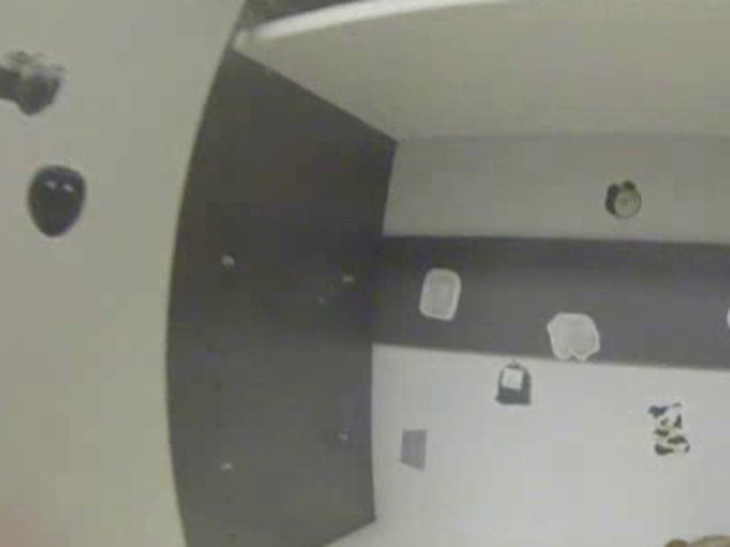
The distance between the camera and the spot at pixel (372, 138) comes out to 60.8 centimetres.
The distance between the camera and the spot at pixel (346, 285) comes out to 58.7 centimetres.
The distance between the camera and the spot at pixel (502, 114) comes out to 52.5 centimetres.
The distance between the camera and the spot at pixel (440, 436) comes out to 57.8 centimetres.
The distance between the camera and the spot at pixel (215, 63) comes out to 39.8 centimetres.
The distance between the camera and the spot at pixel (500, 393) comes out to 54.8 centimetres.
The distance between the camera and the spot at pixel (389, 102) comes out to 53.4 centimetres.
